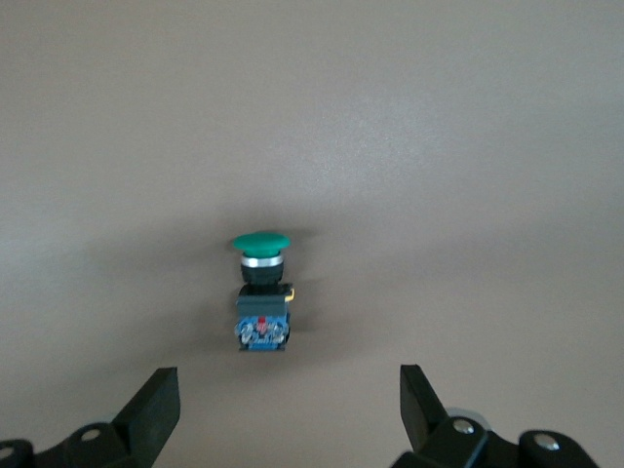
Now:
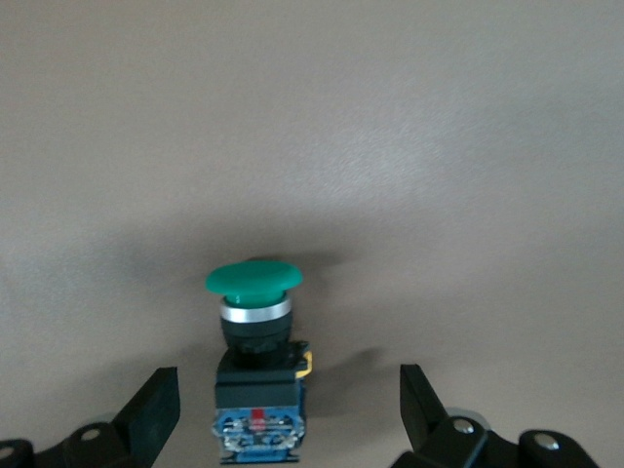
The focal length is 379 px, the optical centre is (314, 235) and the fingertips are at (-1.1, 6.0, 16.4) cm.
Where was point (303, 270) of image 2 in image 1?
[291, 238]
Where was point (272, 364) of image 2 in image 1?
[271, 292]
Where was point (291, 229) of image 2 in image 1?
[284, 213]
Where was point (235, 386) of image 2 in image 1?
[249, 304]
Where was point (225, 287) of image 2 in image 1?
[245, 245]
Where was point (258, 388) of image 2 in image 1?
[262, 306]
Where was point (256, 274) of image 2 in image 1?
[263, 239]
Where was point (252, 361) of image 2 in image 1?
[259, 289]
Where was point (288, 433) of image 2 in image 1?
[279, 333]
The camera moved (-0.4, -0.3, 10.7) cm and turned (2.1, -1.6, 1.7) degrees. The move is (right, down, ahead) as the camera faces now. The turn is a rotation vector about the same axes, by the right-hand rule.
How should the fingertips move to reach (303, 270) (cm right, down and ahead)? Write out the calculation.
Match in image 1: (291, 238)
Lens distortion: small
Without the rotation = (291, 238) rotated by (-2.1, 1.6, -1.7) degrees = (302, 252)
Disparity in y = 252 − 270 = -18 px
Pixels from centre = 252 − 235 = 17 px
Depth = (focal length × move down − pixels from centre × move ahead) / disparity = (379 × (-0.3) − 17 × 10.7) / (-18) = (-113.7 − 181.9) / (-18) = -295.6 / (-18) = 16.4 cm
Right of the camera = (x − centre x) × depth / focal length = (303 − 314) × 16.4 / 379 = -0.5 cm
Down from the camera = (y − centre y) × depth / focal length = (270 − 235) × 16.4 / 379 = 1.5 cm
From the fingertips = (right, down, depth) − fingertips = (-0.5, 1.5, 16.4) − (-1.1, 6.0, 16.4) = (0.6, -4.5, 0.0) cm
If I closed now, would that point be between the fingertips? no
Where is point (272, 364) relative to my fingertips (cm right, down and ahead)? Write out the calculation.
Match in image 1: (271, 292)
Lens distortion: small
Without the rotation = (271, 292) rotated by (-2.1, 1.6, -1.7) degrees = (283, 307)
Disparity in y = 307 − 364 = -57 px
Pixels from centre = 307 − 235 = 72 px
Depth = (focal length × move down − pixels from centre × move ahead) / disparity = (379 × (-0.3) − 72 × 10.7) / (-57) = (-113.7 − 770.4) / (-57) = -884.1 / (-57) = 15.5 cm
Right of the camera = (x − centre x) × depth / focal length = (272 − 314) × 15.5 / 379 = -1.7 cm
Down from the camera = (y − centre y) × depth / focal length = (364 − 235) × 15.5 / 379 = 5.3 cm
From the fingertips = (right, down, depth) − fingertips = (-1.7, 5.3, 15.5) − (-1.1, 6.0, 16.4) = (-0.6, -0.7, -0.9) cm
If I closed now, would that point be between the fingertips? yes
